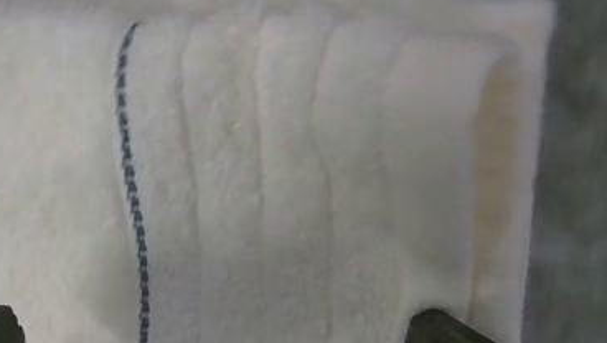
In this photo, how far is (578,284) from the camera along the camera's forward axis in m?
0.150

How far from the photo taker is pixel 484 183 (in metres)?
0.140

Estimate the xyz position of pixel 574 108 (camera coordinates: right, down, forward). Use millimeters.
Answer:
(53, -12, 148)

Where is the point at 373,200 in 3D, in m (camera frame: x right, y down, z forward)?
(0.014, 0.006, 0.146)

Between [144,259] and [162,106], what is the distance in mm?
35

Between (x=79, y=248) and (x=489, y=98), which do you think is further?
(x=79, y=248)

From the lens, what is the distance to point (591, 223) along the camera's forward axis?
0.487 ft

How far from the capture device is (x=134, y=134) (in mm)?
154

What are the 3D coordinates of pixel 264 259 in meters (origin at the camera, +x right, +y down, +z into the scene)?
(-0.009, 0.019, 0.152)

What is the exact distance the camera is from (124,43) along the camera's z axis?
0.509 ft

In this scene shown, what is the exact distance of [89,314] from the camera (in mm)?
164

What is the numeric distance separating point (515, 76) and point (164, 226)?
3.07 inches

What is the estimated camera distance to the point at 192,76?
0.150m

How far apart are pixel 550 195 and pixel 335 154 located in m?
0.044

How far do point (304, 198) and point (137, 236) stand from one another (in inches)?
1.56

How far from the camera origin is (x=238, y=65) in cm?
14.9

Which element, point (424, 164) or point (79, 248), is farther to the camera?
point (79, 248)

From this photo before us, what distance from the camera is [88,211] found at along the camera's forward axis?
161 millimetres

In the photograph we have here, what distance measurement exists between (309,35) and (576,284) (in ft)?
0.244
